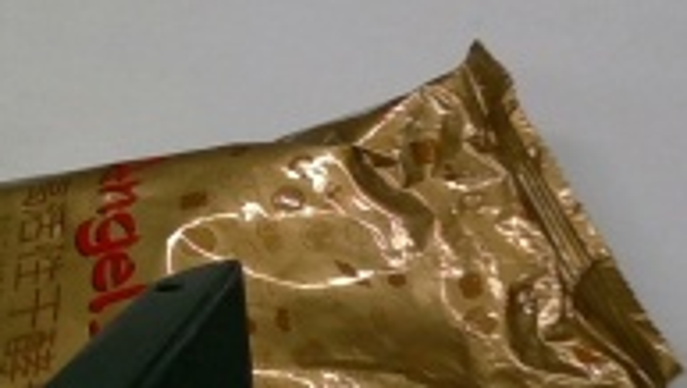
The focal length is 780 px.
Input: Give me the range from the camera to the point at (315, 325). Tell me briefly.
Output: 138 mm or so.
Input: Compute the depth of the point at (218, 279) in camera coordinates. Tell me briefly.
Output: 93 mm.
Input: Would the point at (300, 350) be farther from the viewpoint than the point at (336, 108)?
Output: no
Input: Calculate the distance from the point at (336, 108) to the point at (218, 279). Tell me briefly.
Output: ~137 mm
Input: Determine the distance from the point at (243, 83) to the point at (286, 119). Tell me briefly.
Output: Roughly 22 mm in a straight line.
Input: What depth does the camera see the point at (606, 55) at? Answer in a sentence.
Output: I'd estimate 228 mm.
Input: What's the as-the-crow-flies distance from the point at (606, 55) to the point at (315, 325)? Tell me briefly.
Output: Close to 139 mm.
